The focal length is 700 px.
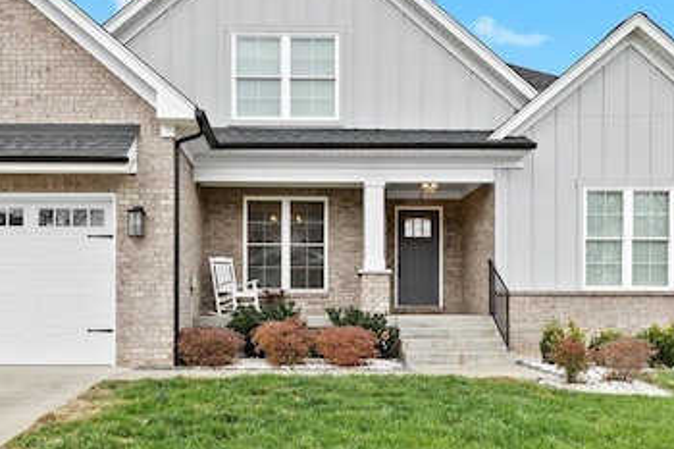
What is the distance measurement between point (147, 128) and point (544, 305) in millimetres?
7824

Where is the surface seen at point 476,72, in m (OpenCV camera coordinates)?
(2.77, -3.09, 14.86)

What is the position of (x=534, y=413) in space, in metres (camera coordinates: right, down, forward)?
(1.97, 1.92, 7.50)

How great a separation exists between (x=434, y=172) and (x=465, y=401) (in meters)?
6.22

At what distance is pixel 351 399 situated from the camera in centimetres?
798

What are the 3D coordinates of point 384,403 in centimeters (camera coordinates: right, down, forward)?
(50, 197, 787)

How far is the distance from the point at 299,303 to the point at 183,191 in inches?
150

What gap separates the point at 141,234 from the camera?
10.7 meters

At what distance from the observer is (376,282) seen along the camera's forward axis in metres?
13.0

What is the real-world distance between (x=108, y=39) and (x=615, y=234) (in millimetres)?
9752

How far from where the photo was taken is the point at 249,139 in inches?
508

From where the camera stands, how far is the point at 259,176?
13068mm

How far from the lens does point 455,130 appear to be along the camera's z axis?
48.1 feet

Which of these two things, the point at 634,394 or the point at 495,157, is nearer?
the point at 634,394

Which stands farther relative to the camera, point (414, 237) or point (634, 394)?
point (414, 237)

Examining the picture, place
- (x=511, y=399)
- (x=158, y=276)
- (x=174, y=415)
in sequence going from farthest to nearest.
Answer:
(x=158, y=276)
(x=511, y=399)
(x=174, y=415)

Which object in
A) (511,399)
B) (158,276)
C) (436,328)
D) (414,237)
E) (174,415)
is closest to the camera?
(174,415)

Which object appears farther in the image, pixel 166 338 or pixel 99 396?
pixel 166 338

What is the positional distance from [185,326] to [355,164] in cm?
437

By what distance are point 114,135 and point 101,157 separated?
814mm

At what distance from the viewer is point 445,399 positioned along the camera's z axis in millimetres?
8170

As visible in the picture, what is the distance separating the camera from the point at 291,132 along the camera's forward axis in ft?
45.2

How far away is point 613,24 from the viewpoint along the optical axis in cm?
1387
